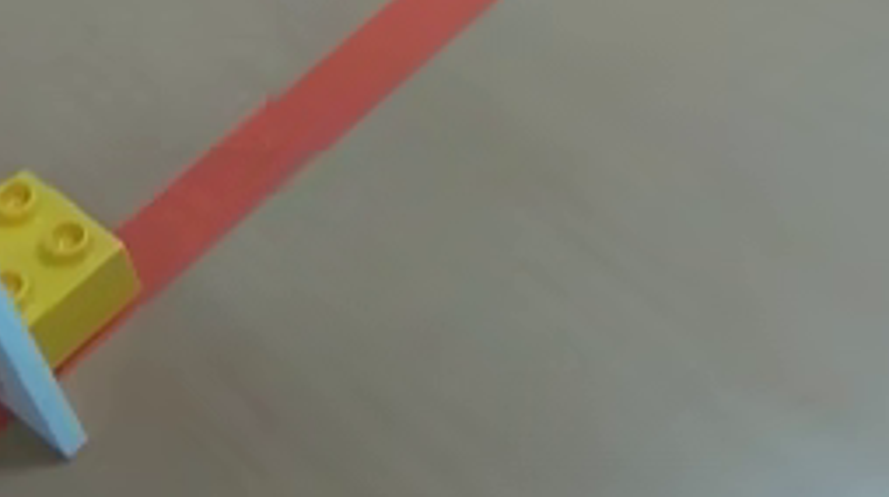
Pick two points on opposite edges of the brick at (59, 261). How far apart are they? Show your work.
Actual size ~ 3.8 cm
Edge pixels: (9, 180), (100, 326)
Size in the image = sqrt((100 - 9)**2 + (326 - 180)**2) = 172 px
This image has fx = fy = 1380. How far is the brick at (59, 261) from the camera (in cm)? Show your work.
Depth = focal length * actual size / size in the image = 1380 * 3.8 / 172 = 30.5 cm
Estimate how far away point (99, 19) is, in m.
0.351
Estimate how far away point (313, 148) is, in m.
0.330
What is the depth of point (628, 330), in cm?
30.5
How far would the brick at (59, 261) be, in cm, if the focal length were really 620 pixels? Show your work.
Depth = focal length * actual size / size in the image = 620 * 3.8 / 172 = 13.7 cm
